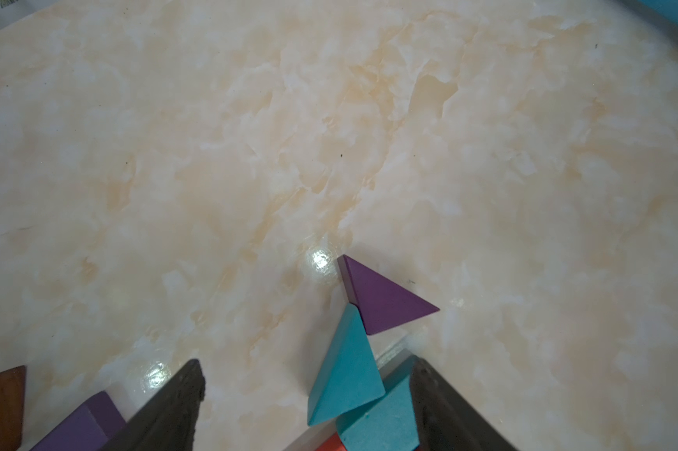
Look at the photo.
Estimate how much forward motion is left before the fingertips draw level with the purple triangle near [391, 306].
~0.043 metres
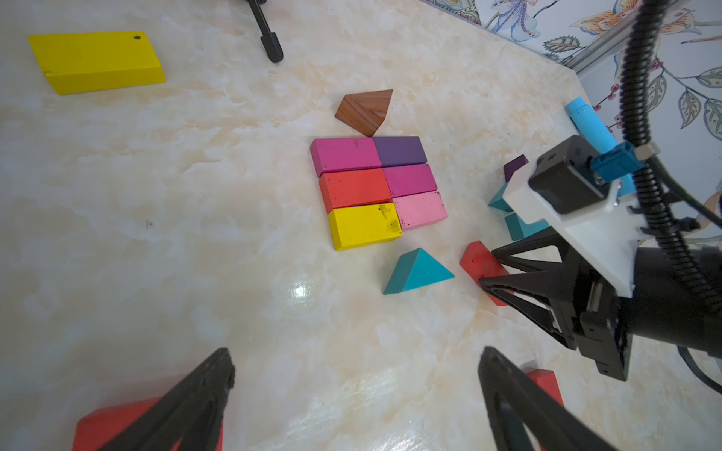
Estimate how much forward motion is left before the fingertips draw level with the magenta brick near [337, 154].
~0.158 metres
